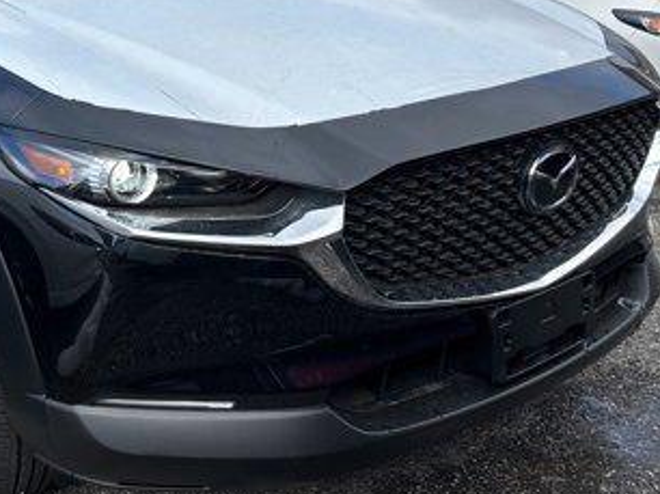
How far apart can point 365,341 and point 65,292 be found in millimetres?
588

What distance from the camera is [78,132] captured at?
189 cm

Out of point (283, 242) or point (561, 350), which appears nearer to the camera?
point (283, 242)

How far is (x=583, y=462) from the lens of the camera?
2.83m

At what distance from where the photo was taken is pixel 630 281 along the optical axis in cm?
269

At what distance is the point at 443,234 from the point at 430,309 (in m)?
0.16

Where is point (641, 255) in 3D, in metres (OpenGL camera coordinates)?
(0.79, -0.02, -2.68)

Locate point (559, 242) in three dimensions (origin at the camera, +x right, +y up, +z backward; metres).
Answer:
(0.51, 0.01, -2.32)

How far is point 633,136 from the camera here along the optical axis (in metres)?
2.52

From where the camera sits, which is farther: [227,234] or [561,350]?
[561,350]

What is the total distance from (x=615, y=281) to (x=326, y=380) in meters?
0.94

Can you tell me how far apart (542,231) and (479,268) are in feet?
0.65

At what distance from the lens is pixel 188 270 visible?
186 cm

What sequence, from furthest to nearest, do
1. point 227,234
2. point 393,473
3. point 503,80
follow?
point 393,473
point 503,80
point 227,234

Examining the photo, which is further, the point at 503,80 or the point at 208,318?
the point at 503,80

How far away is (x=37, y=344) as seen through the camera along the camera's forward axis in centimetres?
198

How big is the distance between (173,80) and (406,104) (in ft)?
1.57

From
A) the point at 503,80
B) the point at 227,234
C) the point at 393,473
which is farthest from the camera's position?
the point at 393,473

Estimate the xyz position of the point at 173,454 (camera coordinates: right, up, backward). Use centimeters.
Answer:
(-31, -40, -199)

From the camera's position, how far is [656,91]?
8.53 ft

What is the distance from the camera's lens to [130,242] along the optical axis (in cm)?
183

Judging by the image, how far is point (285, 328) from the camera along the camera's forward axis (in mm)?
1916

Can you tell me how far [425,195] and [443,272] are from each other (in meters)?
0.17
